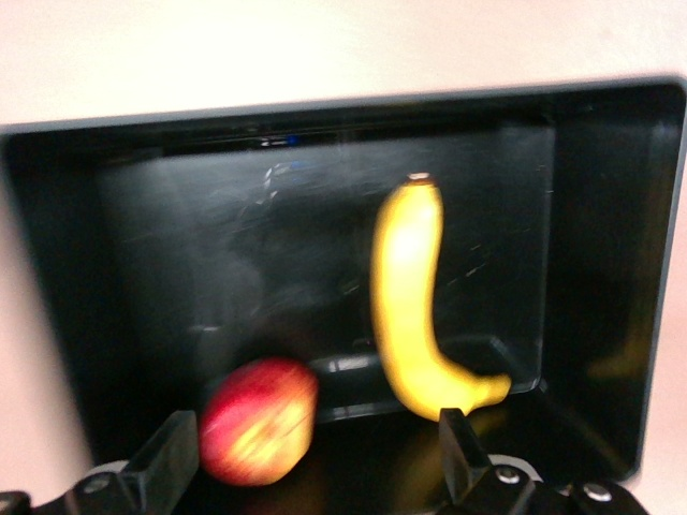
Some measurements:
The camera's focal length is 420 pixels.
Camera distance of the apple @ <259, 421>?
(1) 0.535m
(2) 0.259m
(2) 0.259m
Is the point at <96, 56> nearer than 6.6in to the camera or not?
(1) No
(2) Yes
(1) No
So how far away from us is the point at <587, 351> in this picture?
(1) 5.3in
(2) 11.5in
(2) 11.5in
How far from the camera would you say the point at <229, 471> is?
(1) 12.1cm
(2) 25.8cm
(2) 25.8cm
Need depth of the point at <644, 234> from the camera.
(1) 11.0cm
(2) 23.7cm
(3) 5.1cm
(2) 23.7cm
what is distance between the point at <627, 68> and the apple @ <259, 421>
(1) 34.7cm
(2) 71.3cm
(1) 34.7cm
